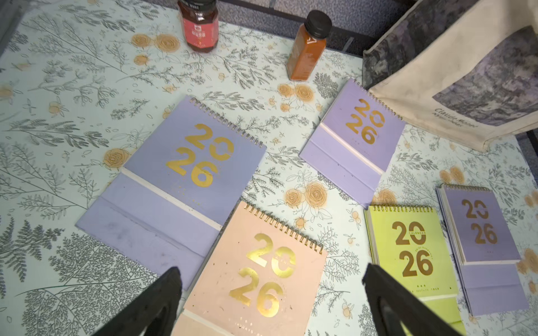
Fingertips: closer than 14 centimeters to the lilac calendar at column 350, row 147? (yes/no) No.
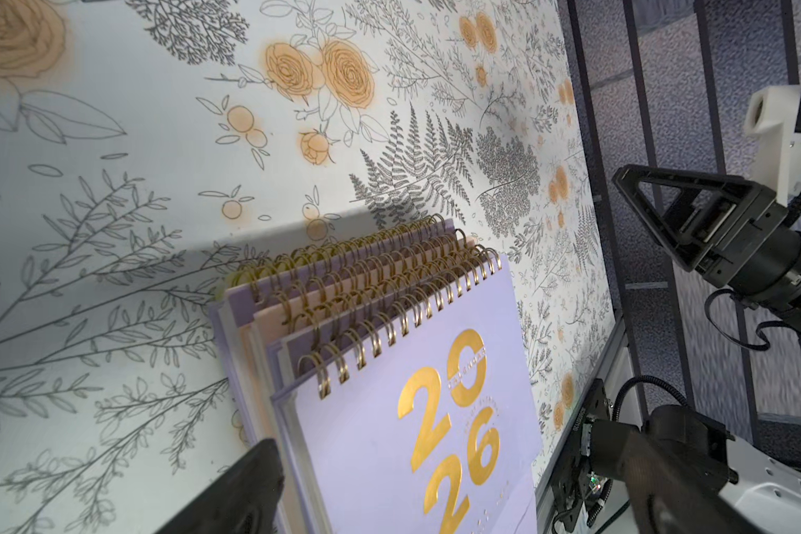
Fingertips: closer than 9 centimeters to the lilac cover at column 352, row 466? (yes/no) Yes.
